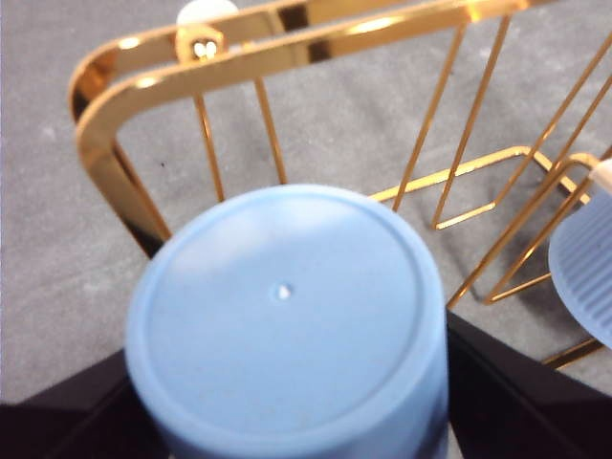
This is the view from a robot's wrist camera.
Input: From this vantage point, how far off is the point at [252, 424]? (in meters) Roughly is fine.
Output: 0.07m.
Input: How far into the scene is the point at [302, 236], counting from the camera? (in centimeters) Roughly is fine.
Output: 9cm.
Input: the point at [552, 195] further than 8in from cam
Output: Yes.
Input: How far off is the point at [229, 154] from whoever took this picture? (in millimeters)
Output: 305mm.
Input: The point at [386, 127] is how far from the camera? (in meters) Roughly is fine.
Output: 0.32m.
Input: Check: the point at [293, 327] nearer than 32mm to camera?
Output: No.
